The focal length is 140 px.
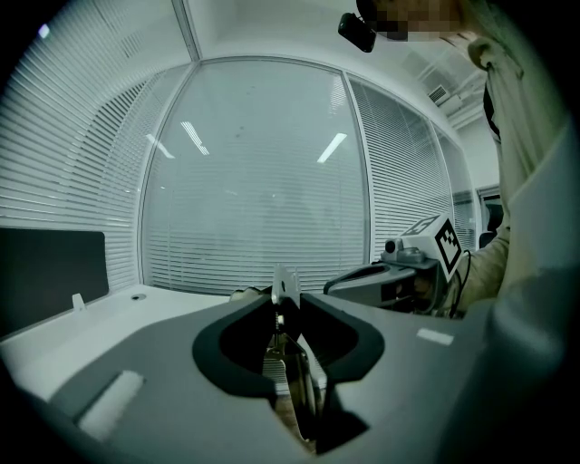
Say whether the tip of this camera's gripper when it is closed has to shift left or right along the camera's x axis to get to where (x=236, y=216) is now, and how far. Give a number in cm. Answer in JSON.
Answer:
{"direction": "left", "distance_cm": 24.5}

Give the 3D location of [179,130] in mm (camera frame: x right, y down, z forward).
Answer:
(-605, -555, 524)

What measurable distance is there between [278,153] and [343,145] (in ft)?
1.188

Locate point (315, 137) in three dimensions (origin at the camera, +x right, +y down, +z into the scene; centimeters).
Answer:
(13.3, -48.8, 62.5)

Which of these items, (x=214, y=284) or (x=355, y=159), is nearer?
(x=214, y=284)

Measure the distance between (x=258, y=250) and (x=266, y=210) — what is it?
0.584 ft

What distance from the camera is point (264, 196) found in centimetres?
58.9

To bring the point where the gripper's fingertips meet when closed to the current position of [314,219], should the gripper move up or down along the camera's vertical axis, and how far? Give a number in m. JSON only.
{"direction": "up", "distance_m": 0.104}

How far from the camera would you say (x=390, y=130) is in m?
0.707

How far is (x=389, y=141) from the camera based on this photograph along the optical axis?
69.7 cm

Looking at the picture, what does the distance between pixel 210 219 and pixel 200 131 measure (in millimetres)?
485

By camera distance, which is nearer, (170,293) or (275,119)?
(170,293)

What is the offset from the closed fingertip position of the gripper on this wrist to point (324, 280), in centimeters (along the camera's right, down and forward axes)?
(15.6, 18.2, 50.6)

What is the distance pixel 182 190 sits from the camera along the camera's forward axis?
1.761ft

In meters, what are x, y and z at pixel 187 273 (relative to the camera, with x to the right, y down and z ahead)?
(-0.482, 0.198, 0.537)

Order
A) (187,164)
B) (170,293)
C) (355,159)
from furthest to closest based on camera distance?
(355,159)
(187,164)
(170,293)

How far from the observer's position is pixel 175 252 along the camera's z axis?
20.80 inches

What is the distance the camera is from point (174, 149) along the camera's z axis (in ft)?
1.714

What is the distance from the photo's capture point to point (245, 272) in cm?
57.4

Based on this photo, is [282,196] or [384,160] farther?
[384,160]

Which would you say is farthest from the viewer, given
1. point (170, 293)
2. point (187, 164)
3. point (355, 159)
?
point (355, 159)

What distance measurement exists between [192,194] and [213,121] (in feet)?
1.367

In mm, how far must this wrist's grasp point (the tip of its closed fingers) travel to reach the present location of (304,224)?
508

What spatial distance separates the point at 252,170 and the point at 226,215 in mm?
234

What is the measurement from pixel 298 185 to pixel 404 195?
27.00 inches

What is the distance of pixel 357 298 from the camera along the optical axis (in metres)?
0.125

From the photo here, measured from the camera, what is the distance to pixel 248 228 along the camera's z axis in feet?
1.897
